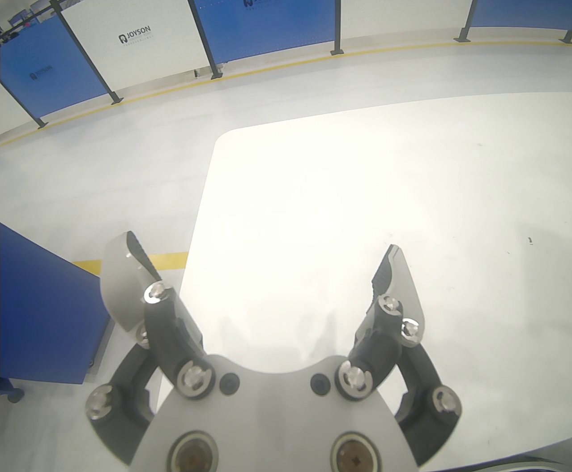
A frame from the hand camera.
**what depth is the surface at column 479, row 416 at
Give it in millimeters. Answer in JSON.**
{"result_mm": 182}

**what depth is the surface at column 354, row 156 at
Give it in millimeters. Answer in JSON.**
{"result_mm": 416}

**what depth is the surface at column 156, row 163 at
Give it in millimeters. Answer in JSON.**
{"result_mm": 1792}

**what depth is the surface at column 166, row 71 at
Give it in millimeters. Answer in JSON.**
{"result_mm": 2552}

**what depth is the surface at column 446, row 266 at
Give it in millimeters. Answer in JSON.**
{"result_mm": 268}

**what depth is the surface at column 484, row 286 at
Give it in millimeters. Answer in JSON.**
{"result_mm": 248}

